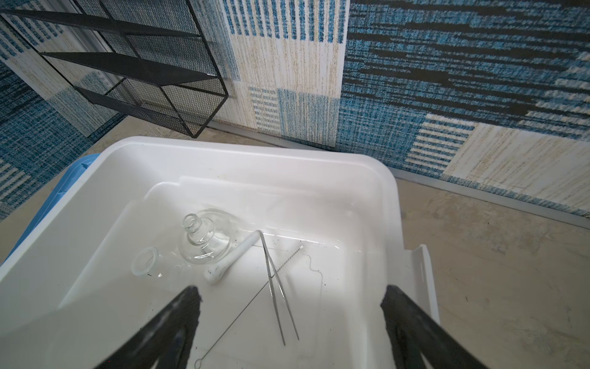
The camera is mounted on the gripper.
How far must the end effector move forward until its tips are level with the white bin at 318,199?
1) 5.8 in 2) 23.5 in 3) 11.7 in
1) 5.8 in

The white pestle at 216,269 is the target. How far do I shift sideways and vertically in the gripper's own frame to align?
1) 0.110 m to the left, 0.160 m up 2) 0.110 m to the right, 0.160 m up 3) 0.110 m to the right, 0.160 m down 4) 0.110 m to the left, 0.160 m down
4) 0.110 m to the left, 0.160 m down

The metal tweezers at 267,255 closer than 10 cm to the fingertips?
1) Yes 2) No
2) No

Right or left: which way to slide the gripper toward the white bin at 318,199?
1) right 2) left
1) right

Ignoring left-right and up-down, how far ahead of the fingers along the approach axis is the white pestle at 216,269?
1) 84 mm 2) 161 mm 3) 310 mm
2) 161 mm

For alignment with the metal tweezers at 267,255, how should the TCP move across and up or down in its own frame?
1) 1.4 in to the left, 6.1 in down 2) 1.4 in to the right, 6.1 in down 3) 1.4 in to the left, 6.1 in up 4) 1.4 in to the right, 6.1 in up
1) 1.4 in to the left, 6.1 in down

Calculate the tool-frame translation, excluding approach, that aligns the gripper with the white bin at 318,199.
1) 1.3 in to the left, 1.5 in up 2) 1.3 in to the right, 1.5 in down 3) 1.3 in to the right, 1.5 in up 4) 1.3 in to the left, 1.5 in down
2) 1.3 in to the right, 1.5 in down

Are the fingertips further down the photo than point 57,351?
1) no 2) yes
1) no

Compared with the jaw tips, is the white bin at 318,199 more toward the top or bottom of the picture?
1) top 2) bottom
1) top

